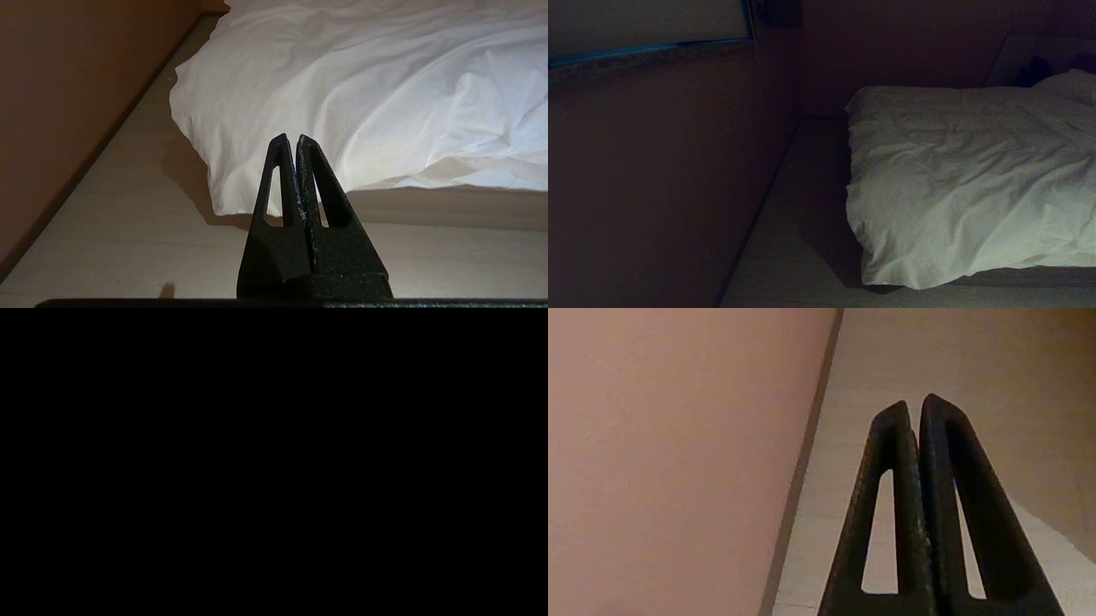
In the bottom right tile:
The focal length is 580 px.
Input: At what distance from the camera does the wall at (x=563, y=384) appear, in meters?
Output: 0.415 meters
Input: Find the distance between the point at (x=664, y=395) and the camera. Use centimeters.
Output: 57.1 centimeters
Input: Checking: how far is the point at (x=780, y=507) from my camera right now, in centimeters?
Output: 103.9 centimeters
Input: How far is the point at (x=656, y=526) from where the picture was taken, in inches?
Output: 22.7 inches
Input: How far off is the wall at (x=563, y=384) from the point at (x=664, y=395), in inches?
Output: 6.3 inches
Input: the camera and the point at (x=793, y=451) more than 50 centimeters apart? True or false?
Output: true
